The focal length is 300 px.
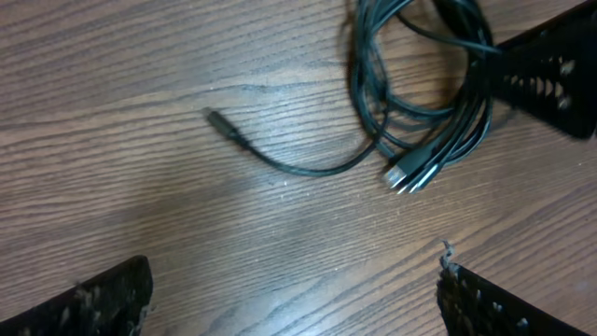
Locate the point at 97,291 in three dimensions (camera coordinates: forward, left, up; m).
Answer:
(0.070, 0.047, -0.029)

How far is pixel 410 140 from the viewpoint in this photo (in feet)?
0.83

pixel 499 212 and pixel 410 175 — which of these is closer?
pixel 410 175

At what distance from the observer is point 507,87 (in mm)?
204

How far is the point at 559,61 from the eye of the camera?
0.17 m

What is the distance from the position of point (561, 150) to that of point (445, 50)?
0.498 feet

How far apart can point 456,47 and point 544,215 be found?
178mm

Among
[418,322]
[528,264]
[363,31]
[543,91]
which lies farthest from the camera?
[528,264]

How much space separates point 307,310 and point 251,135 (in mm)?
143

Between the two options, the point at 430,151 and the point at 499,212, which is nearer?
the point at 430,151

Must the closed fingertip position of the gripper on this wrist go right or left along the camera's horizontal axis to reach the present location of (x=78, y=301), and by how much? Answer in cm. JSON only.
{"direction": "left", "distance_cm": 4.7}

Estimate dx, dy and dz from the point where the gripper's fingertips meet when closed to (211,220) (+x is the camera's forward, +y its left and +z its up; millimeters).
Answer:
(126, 63, -4)

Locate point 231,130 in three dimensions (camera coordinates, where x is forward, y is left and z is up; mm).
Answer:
(220, 49, 28)

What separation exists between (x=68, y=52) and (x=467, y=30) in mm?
296

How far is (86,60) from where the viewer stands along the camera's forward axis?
20.2 centimetres

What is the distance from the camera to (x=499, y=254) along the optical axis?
273mm

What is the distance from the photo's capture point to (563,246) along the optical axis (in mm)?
288

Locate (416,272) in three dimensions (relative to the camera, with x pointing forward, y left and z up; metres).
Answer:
(0.256, -0.100, -0.088)

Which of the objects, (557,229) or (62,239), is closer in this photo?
(62,239)

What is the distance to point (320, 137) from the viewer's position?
0.24m

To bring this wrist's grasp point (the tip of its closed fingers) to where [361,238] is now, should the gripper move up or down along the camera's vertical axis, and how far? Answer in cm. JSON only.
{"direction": "down", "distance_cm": 2.3}

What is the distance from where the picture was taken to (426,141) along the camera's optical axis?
255 mm

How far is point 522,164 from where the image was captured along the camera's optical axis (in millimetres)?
276

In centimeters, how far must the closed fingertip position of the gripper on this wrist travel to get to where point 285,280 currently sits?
14.8

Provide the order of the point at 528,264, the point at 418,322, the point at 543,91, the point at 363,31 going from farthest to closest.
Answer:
the point at 528,264 → the point at 418,322 → the point at 363,31 → the point at 543,91

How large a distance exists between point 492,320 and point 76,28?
0.27 meters

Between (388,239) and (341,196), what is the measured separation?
2.16 inches
